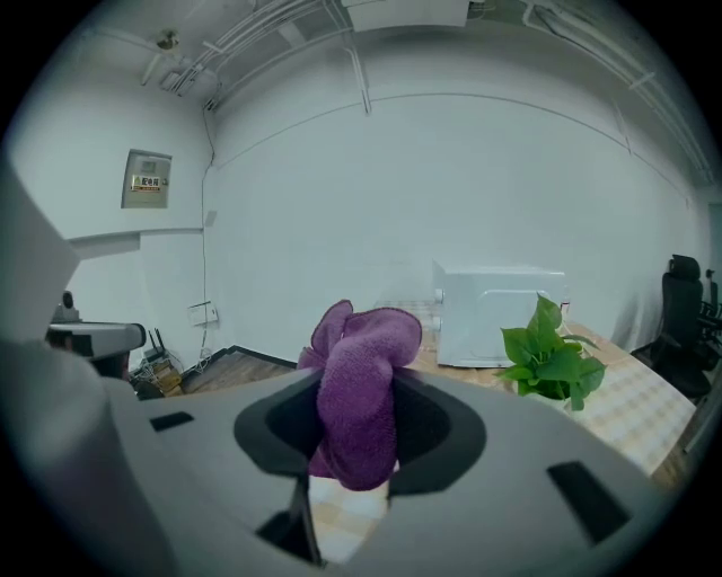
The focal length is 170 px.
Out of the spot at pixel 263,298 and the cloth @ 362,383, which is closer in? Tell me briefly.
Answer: The cloth @ 362,383, I think.
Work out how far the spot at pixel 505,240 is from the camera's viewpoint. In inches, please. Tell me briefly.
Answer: About 32.4 inches.
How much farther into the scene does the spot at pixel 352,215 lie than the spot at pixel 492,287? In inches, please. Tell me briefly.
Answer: 29.4 inches, approximately.
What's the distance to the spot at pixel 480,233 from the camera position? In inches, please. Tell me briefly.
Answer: Somewhere near 34.0 inches.
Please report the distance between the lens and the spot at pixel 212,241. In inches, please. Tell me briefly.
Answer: Maybe 58.8 inches.
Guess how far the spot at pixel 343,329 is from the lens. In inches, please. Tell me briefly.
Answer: The depth is 4.5 inches.
